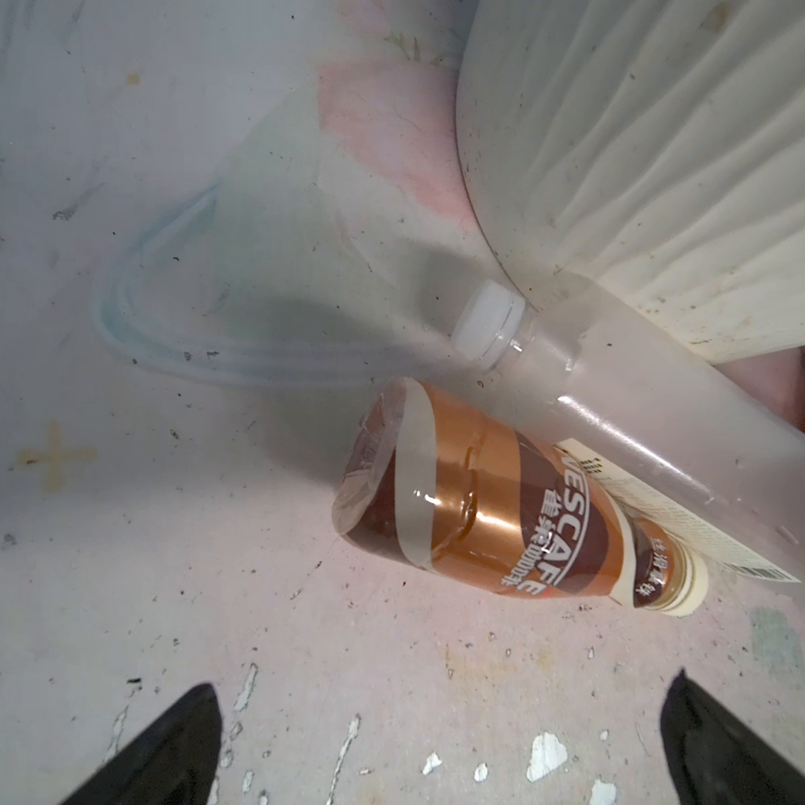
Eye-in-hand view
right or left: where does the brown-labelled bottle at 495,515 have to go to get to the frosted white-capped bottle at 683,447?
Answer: Right.
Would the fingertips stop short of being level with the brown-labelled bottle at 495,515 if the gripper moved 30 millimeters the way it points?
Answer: Yes.
